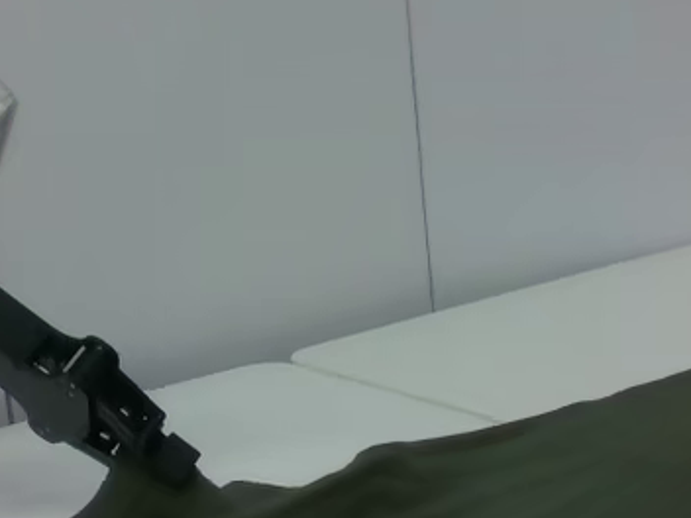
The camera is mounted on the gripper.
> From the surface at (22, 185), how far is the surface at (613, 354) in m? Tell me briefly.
They're about 0.455 metres apart.
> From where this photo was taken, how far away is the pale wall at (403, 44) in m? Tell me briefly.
Roughly 1.058 metres.
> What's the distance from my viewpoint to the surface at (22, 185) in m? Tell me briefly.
0.893 metres, roughly.
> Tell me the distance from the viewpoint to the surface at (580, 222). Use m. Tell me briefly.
Close to 1.190 metres.
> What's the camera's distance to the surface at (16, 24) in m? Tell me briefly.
Around 0.876 metres.
